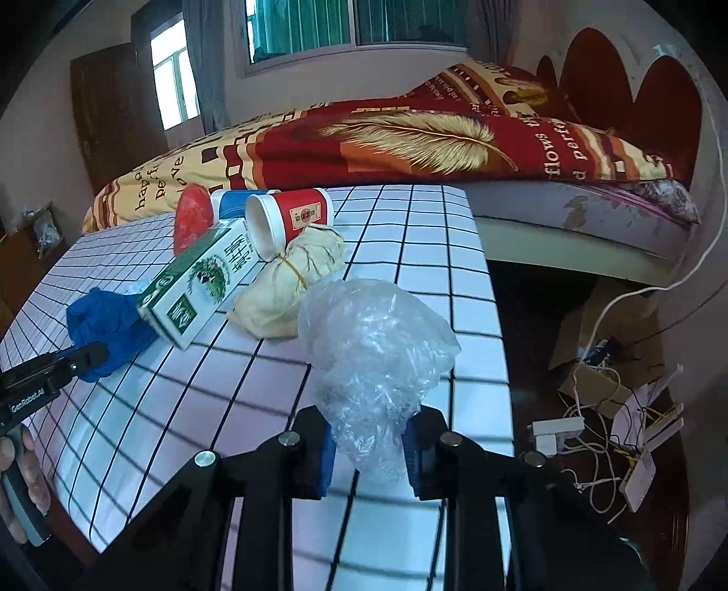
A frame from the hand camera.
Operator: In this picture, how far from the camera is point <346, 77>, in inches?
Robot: 52.6 inches.
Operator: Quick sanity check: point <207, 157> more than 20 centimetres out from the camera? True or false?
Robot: True.
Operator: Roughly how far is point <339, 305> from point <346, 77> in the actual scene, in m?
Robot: 1.974 metres.
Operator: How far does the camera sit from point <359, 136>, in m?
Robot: 0.408 metres.
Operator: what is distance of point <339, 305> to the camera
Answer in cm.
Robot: 11.5 centimetres.
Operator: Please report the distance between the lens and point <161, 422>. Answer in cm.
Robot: 15.2 centimetres.
